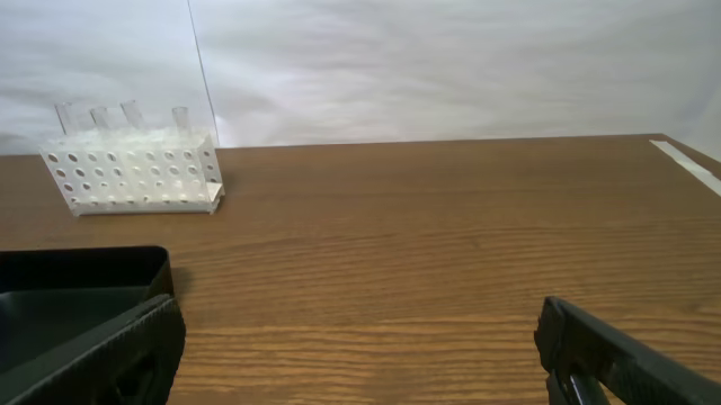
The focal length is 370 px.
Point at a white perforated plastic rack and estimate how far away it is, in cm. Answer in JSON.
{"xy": [136, 169], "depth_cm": 42.5}
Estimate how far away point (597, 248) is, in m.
0.386
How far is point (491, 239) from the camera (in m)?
0.402
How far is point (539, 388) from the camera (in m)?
0.256
